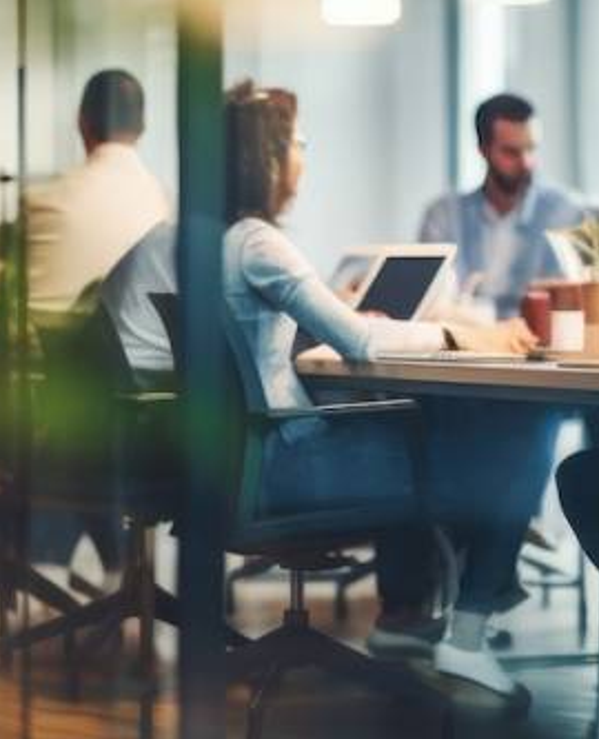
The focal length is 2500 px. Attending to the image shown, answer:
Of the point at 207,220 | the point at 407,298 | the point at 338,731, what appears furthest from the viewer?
the point at 407,298

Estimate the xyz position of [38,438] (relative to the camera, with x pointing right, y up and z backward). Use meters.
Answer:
(-0.39, -0.10, -3.73)

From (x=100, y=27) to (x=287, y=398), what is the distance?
1.65 metres

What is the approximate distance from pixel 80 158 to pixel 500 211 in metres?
3.79

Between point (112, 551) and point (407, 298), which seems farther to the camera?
point (407, 298)

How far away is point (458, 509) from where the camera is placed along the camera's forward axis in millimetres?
5070

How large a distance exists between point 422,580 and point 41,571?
133 centimetres

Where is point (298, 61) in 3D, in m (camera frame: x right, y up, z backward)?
(0.00, 0.51, -4.15)

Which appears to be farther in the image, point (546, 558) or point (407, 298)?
point (407, 298)

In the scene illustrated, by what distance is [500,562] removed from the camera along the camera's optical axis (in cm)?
494

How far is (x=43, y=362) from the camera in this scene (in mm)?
3733

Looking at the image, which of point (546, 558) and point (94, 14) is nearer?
point (94, 14)

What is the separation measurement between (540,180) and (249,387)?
2.62 m

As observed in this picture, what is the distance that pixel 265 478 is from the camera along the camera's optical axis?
15.5ft

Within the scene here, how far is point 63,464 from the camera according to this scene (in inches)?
145

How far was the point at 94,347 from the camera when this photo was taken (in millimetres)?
3648

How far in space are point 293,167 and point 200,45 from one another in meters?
1.43

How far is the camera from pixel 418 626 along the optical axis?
4840 mm

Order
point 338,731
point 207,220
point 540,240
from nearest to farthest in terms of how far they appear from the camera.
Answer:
point 207,220
point 338,731
point 540,240

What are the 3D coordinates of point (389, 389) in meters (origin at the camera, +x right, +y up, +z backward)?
(0.19, -0.04, -5.21)

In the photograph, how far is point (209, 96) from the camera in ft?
10.5

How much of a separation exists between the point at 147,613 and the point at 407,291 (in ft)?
8.57

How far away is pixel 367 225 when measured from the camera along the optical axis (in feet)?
27.3
